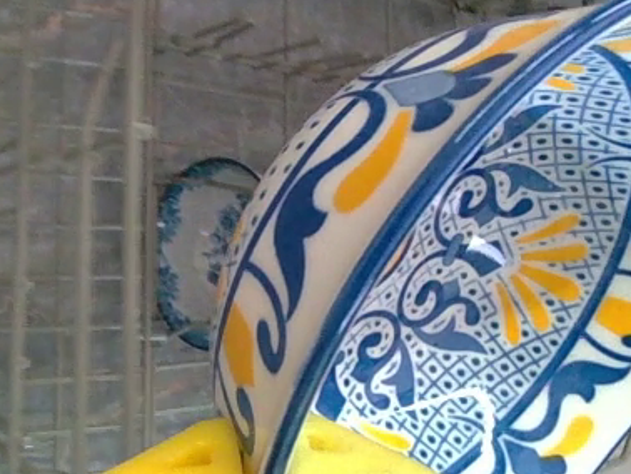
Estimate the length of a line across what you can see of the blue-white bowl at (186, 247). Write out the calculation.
Real size ≈ 11.4 cm
Edges: (168, 329), (218, 157)
Size in pixels = √((218 - 168)² + (329 - 157)²) = 179 px
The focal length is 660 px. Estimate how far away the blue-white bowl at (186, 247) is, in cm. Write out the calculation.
Distance = focal length × real size / size in pixels = 660 × 11.4 / 179 = 42.0 cm
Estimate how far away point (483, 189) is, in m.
0.145
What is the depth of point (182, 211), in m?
0.437
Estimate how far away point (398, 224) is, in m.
0.068
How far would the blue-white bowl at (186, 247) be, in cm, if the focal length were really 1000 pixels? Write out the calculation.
Distance = focal length × real size / size in pixels = 1000 × 11.4 / 179 = 63.7 cm
